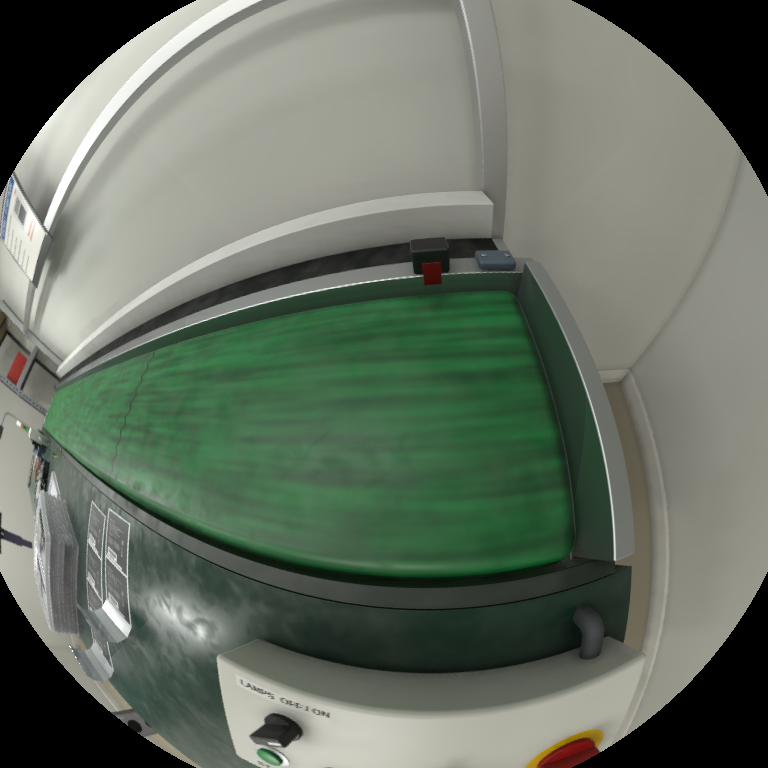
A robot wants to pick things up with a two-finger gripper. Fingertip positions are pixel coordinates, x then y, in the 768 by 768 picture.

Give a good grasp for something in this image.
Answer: [[250, 712], [314, 740]]

